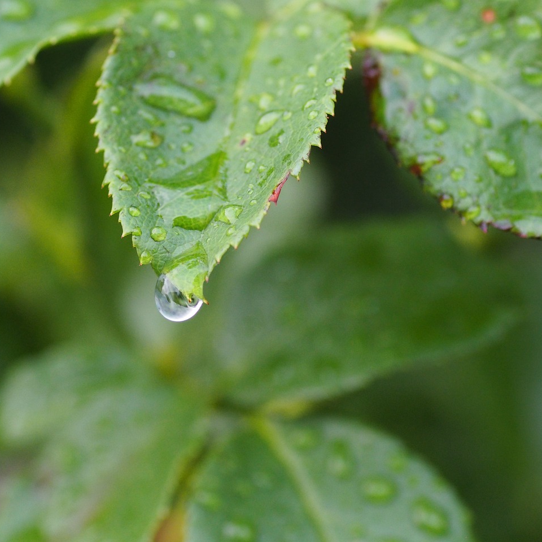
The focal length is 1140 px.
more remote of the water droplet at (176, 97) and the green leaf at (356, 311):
green leaf
